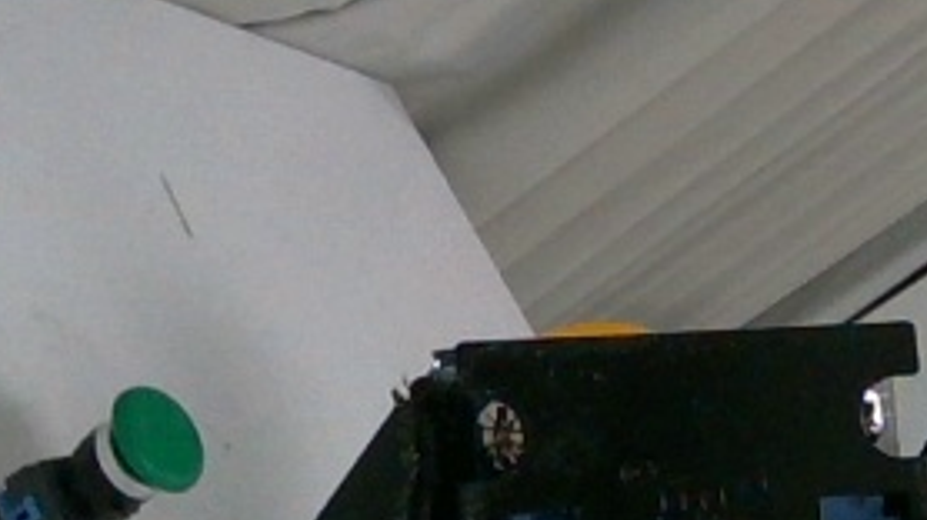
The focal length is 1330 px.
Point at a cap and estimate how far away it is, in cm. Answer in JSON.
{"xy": [158, 445], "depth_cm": 44.5}
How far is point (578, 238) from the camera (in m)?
1.34
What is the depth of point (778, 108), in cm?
129.5
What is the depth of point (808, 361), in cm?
9.2
